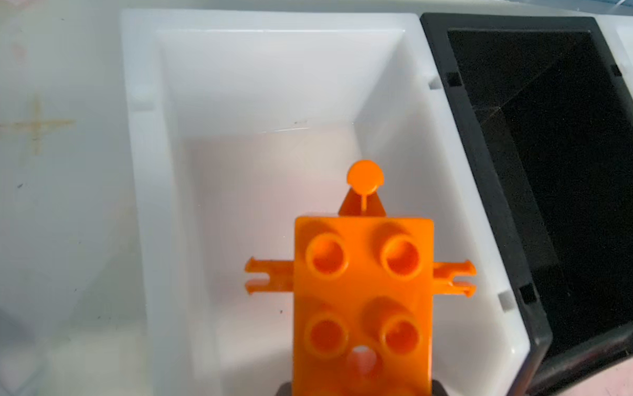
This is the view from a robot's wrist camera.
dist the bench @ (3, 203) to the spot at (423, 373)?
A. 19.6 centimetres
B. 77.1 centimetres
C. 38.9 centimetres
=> A
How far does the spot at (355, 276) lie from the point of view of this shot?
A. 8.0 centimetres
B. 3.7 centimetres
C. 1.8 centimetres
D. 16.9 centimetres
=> A
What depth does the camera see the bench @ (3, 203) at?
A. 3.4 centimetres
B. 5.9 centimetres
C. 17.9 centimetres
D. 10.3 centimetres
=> C
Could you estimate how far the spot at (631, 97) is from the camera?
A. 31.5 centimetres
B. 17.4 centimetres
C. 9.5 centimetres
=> B
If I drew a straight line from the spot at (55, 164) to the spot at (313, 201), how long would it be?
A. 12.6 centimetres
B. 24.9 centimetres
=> A
